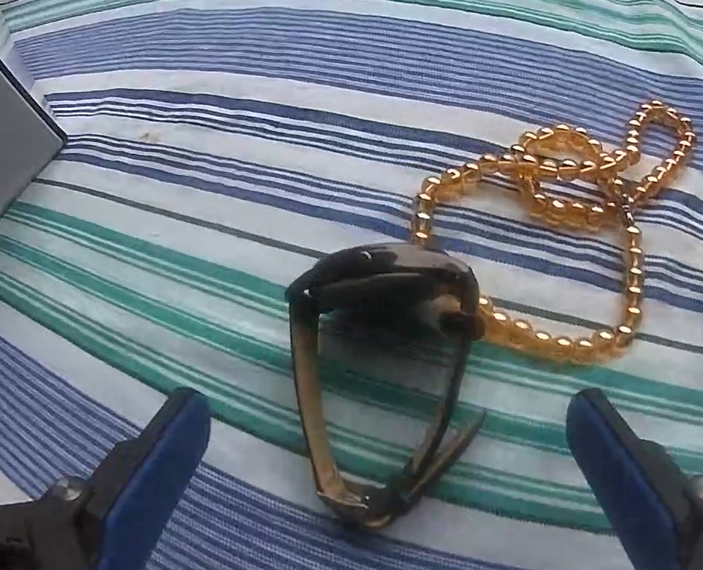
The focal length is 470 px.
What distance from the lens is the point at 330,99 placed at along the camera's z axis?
0.581 ft

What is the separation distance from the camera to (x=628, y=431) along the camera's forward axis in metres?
0.08

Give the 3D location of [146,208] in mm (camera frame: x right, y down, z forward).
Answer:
(-84, -30, 174)

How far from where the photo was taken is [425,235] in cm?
14.7

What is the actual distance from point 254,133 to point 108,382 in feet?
0.37

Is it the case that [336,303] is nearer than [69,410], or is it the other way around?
[336,303]

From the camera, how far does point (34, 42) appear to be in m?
0.26

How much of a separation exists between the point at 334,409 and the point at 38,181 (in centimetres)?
19.0

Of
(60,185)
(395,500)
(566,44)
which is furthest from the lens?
(60,185)

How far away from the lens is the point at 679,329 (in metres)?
0.12

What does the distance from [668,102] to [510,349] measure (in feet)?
0.42

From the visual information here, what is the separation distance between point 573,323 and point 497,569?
77 millimetres

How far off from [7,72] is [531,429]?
250 millimetres

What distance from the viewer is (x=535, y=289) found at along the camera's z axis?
0.14 m

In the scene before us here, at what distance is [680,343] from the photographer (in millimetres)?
119

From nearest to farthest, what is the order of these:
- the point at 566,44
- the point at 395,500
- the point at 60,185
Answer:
1. the point at 395,500
2. the point at 566,44
3. the point at 60,185

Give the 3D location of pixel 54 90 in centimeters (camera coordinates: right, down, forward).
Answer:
(-18.7, -11.5, 22.6)

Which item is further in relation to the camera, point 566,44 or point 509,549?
point 566,44

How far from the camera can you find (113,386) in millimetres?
149

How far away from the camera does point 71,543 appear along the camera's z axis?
0.05 m

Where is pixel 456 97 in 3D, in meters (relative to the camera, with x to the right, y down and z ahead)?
(0.040, -0.073, 0.167)

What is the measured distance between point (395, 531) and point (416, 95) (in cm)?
15.4

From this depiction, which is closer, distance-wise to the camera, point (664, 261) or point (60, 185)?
point (664, 261)
